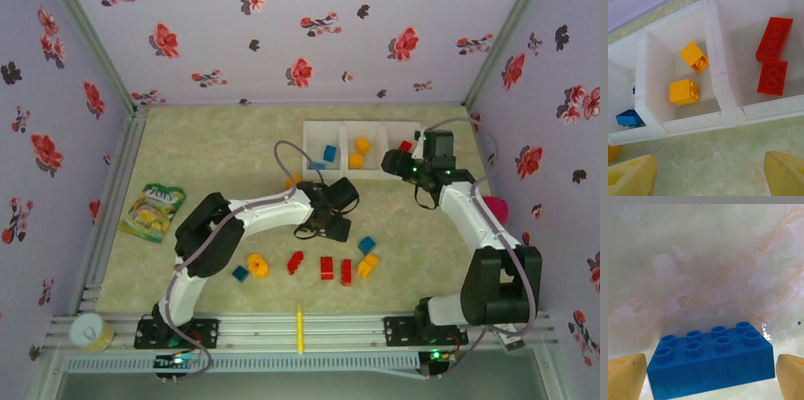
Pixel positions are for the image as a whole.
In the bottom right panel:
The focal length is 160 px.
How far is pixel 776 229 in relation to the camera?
0.10m

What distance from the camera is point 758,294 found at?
0.349ft

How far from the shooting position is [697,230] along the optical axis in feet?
0.32

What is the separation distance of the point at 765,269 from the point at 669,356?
78 millimetres

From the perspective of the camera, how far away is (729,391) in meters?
0.12

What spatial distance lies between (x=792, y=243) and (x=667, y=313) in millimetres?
92

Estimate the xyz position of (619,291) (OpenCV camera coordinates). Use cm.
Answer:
(-5.4, -0.6, 10.0)

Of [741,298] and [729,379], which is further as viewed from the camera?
[741,298]

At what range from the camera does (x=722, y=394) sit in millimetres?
120

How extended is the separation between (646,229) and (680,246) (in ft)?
0.07

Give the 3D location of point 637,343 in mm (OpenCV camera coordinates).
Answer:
(-46, 28, 107)

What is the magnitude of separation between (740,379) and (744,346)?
1.7 centimetres

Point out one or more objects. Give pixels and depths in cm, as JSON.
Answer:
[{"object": "blue brick", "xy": [709, 361], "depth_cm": 7.8}]

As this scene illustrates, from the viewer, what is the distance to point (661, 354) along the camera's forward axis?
3.19 inches

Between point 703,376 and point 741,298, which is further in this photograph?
point 741,298

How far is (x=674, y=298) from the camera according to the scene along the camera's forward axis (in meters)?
0.10

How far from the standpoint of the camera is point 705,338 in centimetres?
10.0
